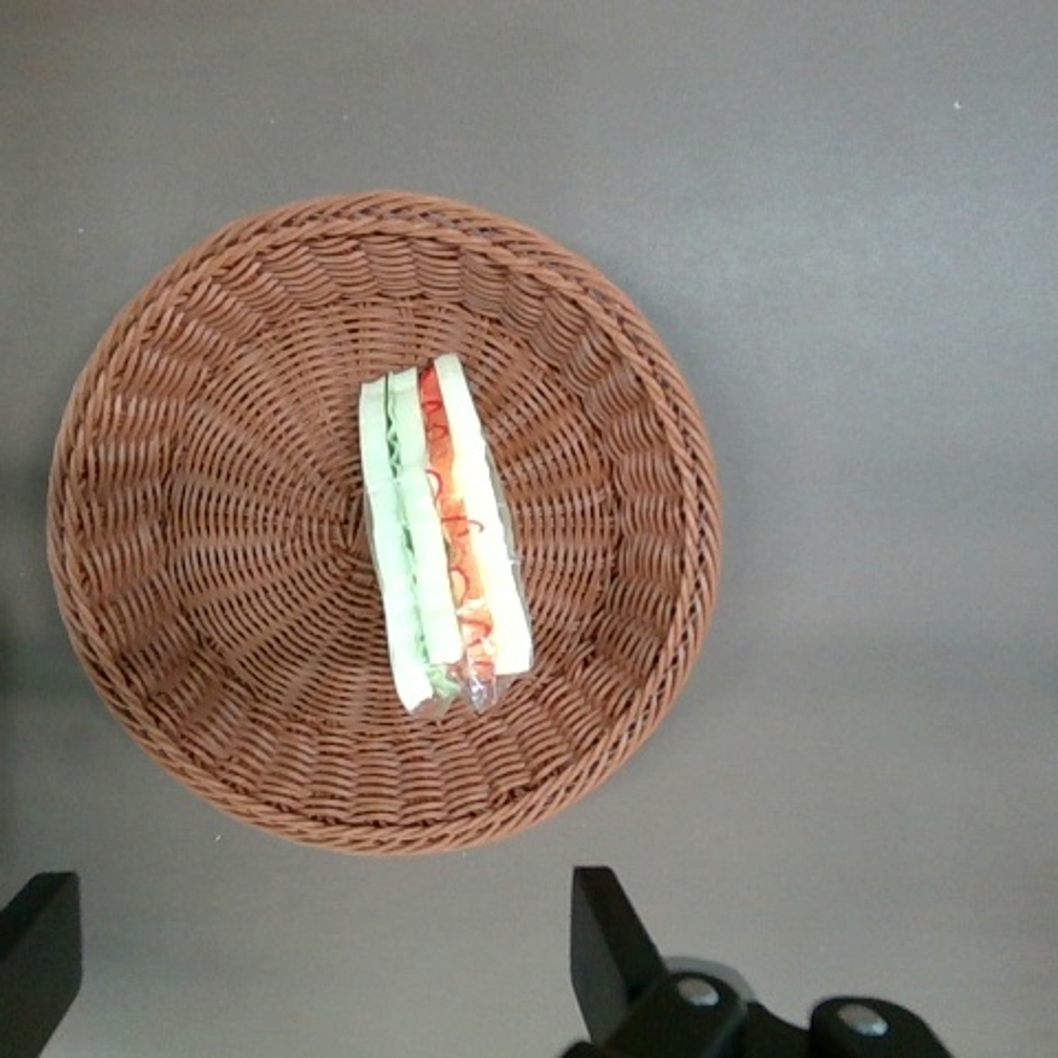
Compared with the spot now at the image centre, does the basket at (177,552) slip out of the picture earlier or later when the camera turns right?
earlier

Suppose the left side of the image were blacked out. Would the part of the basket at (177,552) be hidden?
yes

